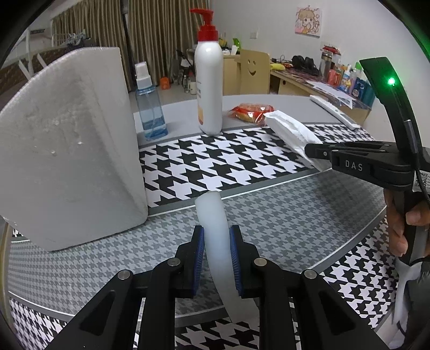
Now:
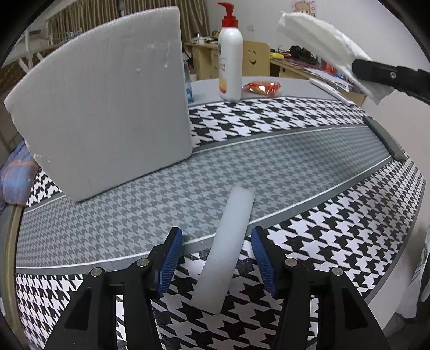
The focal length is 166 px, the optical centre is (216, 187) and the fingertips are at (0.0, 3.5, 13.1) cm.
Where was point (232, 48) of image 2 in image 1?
[209, 70]
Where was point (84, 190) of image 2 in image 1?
[51, 245]
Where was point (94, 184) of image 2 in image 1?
[59, 242]
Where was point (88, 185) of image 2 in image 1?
[55, 242]
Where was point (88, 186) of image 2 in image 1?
[52, 242]
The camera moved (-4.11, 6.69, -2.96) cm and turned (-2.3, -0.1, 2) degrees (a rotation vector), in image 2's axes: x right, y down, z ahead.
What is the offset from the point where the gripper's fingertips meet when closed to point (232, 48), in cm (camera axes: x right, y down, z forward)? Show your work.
Same point in image 1: (209, 70)
Lens distortion: too large to triangulate
Estimated depth ≈ 19.5 cm
Right of the camera ≈ 2.6 cm
Down from the camera ≈ -22.2 cm
Offset = (right, down, depth) - fingertips = (2.6, -22.2, 19.5) - (0.0, 3.5, 13.1) = (2.6, -25.7, 6.4) cm
Between the fingers? no
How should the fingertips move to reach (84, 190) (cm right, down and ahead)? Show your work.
Same point in image 1: (51, 245)
Lens distortion: too large to triangulate
Estimated depth ≈ 14.3 cm
Right of the camera ≈ -14.9 cm
Down from the camera ≈ 0.3 cm
Offset = (right, down, depth) - fingertips = (-14.9, 0.3, 14.3) - (0.0, 3.5, 13.1) = (-14.9, -3.2, 1.2) cm
Between the fingers? no
